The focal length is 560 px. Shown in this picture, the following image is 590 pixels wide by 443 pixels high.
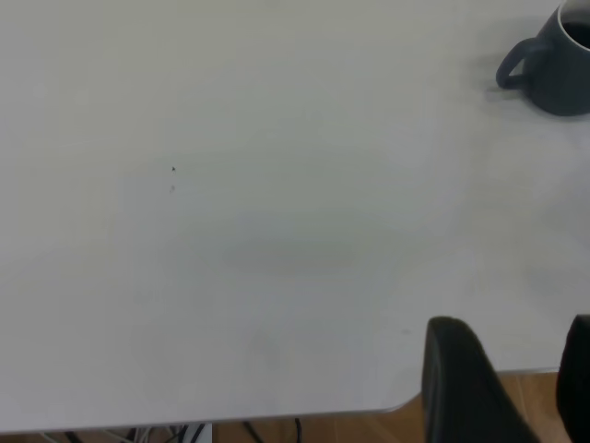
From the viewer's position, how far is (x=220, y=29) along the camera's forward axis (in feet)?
2.05

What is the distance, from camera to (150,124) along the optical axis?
570 mm

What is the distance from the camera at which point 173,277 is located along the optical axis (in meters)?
0.50

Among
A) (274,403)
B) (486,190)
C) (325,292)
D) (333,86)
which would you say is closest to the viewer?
(274,403)

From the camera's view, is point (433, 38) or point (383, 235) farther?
point (433, 38)

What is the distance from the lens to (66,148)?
55.8cm

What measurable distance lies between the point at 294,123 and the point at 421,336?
0.24m

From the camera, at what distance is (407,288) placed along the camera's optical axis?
19.46 inches

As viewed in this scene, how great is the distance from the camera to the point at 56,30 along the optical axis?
2.048 ft

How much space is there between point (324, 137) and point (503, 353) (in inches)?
10.25

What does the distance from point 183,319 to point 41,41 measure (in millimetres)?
359

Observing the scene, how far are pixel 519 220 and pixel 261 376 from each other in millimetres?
273

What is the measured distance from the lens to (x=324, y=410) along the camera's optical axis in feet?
1.48

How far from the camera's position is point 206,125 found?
570 mm

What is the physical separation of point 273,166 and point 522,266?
0.25m

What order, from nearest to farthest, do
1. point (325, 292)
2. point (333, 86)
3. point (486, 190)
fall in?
point (325, 292), point (486, 190), point (333, 86)

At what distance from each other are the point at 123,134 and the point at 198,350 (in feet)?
0.77

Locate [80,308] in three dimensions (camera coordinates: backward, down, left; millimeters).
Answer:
(-487, 69, 189)

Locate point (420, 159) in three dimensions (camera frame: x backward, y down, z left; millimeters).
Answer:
(-552, -68, -117)

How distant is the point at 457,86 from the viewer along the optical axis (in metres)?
0.59

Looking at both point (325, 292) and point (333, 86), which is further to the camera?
point (333, 86)

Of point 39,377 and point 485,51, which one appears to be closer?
point 39,377

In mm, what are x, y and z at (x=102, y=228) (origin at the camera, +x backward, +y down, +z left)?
(-520, 0, 182)
